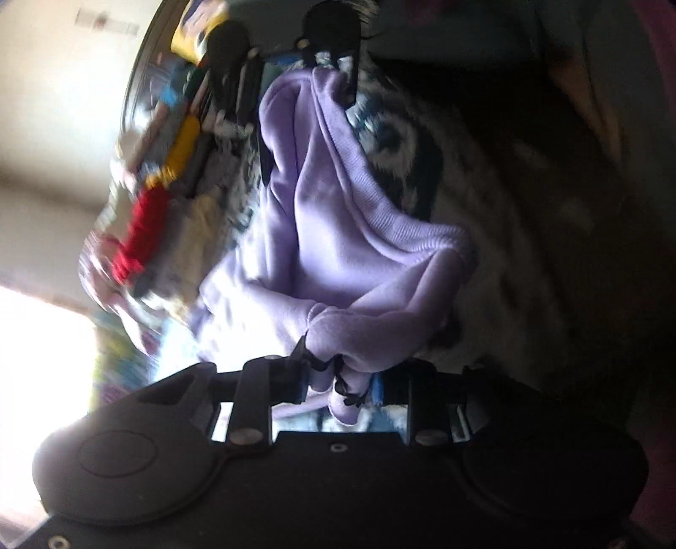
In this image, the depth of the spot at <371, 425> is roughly 16.0 cm.
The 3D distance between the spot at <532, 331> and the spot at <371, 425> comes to 10.1 cm.
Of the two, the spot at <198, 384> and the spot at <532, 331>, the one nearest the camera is the spot at <198, 384>.
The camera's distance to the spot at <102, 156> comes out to 143.7 cm.
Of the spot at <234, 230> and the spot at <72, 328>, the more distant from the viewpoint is the spot at <72, 328>.
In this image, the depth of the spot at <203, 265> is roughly 60.7 cm.
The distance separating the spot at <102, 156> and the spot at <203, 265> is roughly 160.3 cm.
